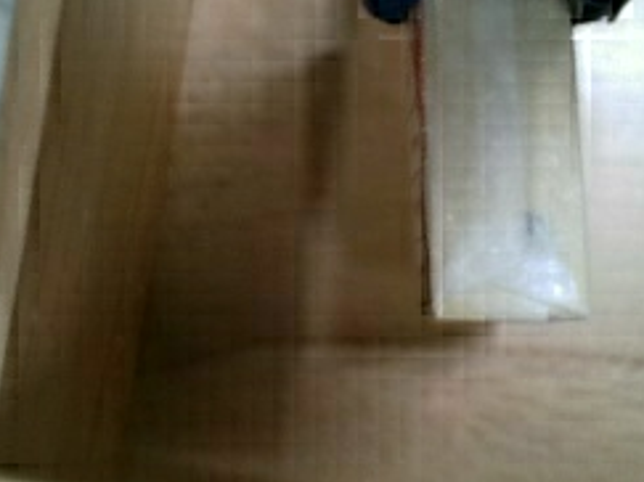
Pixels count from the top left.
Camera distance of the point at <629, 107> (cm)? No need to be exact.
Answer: 21 cm
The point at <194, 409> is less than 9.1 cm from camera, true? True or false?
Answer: False
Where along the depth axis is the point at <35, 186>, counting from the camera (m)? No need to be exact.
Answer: 0.14 m
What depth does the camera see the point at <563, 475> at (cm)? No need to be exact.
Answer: 21 cm
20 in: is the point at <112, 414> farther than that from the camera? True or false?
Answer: False
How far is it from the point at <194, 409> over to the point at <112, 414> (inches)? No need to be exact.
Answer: 1 in
